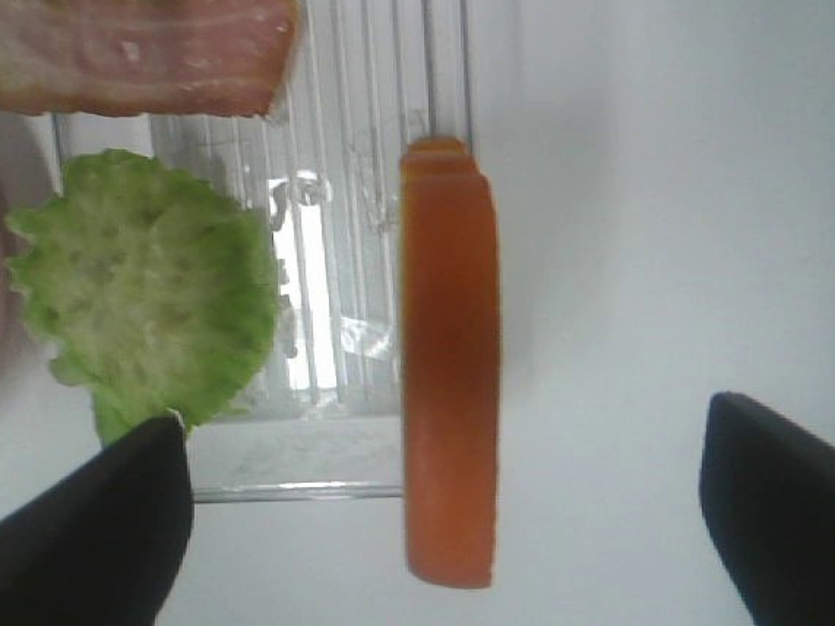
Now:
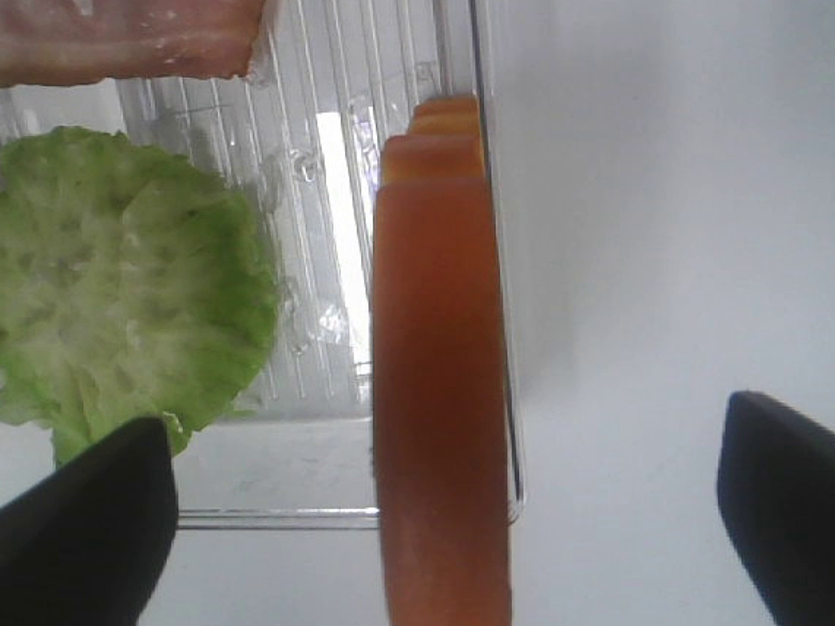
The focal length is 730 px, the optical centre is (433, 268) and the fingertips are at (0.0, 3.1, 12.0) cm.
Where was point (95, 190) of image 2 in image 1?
[132, 205]
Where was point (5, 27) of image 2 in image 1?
[73, 64]
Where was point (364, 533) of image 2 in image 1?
[352, 501]
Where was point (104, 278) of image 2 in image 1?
[132, 281]
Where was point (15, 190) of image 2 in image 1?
[71, 198]
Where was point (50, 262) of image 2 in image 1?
[92, 262]
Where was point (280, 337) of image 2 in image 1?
[276, 343]
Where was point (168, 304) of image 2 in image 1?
[182, 309]
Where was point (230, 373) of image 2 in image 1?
[230, 374]
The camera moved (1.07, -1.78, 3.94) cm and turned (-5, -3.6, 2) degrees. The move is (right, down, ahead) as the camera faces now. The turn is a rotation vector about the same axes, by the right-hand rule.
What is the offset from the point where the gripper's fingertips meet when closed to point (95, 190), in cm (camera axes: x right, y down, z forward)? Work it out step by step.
Same point in image 1: (132, 205)
Lens distortion: small
Corrected for the turn = (132, 205) rotated by (5, 3.6, -2) degrees = (178, 152)
Shift in x = 178 - 95 = 83 px
Pixels from centre = 178 - 433 = -255 px
Depth = (focal length * move right - pixels from centre * move ahead) / shift = (730 * 1.07 - (-255) * 3.94) / 83 = (781.1 - (-1004.7)) / 83 = 1785.8 / 83 = 21.5 cm
Right of the camera = (x - centre x) * depth / focal length = (95 - 433) * 21.5 / 730 = -10.0 cm
Down from the camera = (y - centre y) * depth / focal length = (190 - 268) * 21.5 / 730 = -2.3 cm
Offset = (right, down, depth) - fingertips = (-10.0, -2.3, 21.5) - (0.0, 3.1, 12.0) = (-10.0, -5.4, 9.5) cm
Between the fingers? no
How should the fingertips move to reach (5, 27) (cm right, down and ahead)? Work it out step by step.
Same point in image 1: (73, 64)
Lens distortion: small
Corrected for the turn = (73, 64) rotated by (5, 3.6, -2) degrees = (112, 13)
Shift in x = 112 - 5 = 107 px
Pixels from centre = 112 - 433 = -321 px
Depth = (focal length * move right - pixels from centre * move ahead) / shift = (730 * 1.07 - (-321) * 3.94) / 107 = (781.1 - (-1264.74)) / 107 = 2045.84 / 107 = 19.1 cm
Right of the camera = (x - centre x) * depth / focal length = (5 - 433) * 19.1 / 730 = -11.2 cm
Down from the camera = (y - centre y) * depth / focal length = (27 - 268) * 19.1 / 730 = -6.3 cm
Offset = (right, down, depth) - fingertips = (-11.2, -6.3, 19.1) - (0.0, 3.1, 12.0) = (-11.2, -9.4, 7.1) cm
Between the fingers? no
